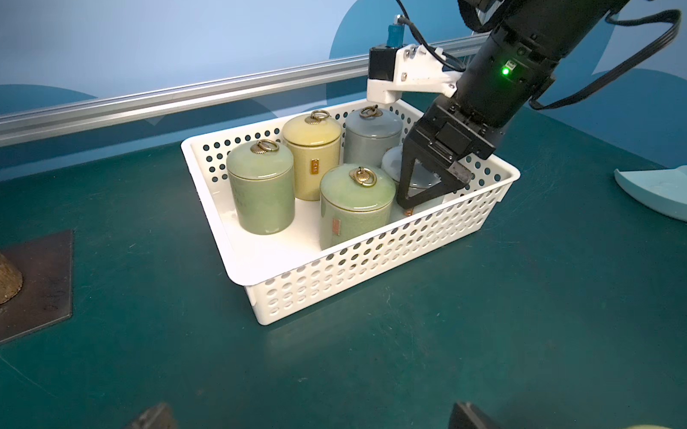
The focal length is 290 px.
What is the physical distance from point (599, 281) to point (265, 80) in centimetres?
55.2

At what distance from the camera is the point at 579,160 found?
0.54 metres

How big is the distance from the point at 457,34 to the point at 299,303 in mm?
740

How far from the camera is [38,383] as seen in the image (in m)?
0.21

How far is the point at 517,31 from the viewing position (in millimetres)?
237

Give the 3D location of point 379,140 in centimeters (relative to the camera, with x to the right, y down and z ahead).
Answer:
(4.4, -8.8, 39.5)

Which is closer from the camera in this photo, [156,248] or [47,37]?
[156,248]

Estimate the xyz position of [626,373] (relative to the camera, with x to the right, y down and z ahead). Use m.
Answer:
(0.252, 0.135, 0.275)

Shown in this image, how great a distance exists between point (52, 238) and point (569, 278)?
61.8cm

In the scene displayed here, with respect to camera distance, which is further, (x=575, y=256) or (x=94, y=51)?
(x=94, y=51)

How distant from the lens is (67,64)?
0.41 meters

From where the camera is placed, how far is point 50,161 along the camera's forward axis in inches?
16.90

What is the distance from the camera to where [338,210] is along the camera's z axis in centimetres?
28.9

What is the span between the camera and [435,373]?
0.26m

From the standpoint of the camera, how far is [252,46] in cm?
52.9

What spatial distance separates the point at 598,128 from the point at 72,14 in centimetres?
90.6

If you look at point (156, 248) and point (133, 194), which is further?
point (133, 194)
